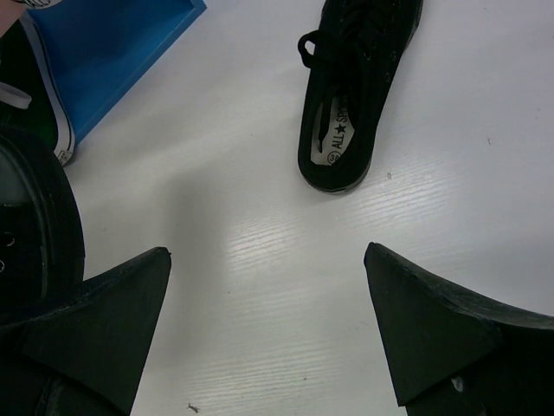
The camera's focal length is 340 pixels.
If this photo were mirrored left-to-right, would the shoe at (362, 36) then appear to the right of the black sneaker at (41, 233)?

no

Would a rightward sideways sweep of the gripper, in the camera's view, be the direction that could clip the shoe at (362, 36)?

yes

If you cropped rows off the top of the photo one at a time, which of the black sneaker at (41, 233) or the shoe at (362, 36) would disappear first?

the shoe

